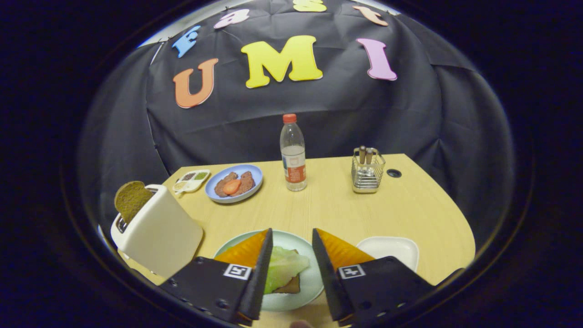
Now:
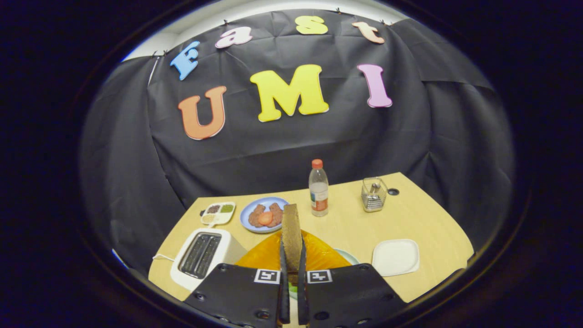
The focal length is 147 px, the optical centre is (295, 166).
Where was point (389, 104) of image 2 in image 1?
[393, 77]
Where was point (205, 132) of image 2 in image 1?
[193, 101]
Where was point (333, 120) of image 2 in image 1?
[327, 88]
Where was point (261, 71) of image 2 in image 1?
[253, 42]
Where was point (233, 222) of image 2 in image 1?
[201, 190]
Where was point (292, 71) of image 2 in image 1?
[284, 41]
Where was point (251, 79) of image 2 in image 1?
[242, 49]
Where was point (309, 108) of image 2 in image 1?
[301, 74]
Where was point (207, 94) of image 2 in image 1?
[199, 66]
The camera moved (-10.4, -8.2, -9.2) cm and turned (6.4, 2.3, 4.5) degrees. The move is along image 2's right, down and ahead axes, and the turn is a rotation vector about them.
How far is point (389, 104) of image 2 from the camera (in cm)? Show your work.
In image 1: (393, 77)
Lens distortion: too large to triangulate
Estimated depth ≈ 63.4 cm
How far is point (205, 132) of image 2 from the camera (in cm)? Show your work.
In image 1: (193, 101)
Lens distortion: too large to triangulate
Estimated depth ≈ 68.4 cm
